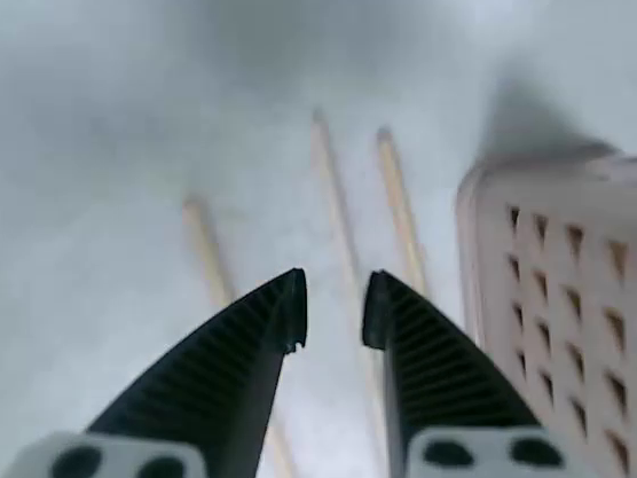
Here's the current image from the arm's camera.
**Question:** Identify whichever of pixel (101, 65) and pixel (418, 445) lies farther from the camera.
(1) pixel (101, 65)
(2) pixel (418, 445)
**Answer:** (1) pixel (101, 65)

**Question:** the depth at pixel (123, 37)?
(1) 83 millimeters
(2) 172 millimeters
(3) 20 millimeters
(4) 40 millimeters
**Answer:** (2) 172 millimeters

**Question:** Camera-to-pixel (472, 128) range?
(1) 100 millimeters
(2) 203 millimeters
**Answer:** (2) 203 millimeters

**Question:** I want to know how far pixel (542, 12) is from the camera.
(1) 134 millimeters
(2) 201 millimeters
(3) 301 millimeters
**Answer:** (2) 201 millimeters

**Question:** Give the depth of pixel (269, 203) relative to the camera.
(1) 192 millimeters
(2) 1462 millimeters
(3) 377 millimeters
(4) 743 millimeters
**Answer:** (1) 192 millimeters

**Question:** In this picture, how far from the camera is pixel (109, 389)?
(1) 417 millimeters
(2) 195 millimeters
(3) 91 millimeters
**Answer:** (2) 195 millimeters

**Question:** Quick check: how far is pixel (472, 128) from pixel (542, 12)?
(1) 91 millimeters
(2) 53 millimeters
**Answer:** (2) 53 millimeters

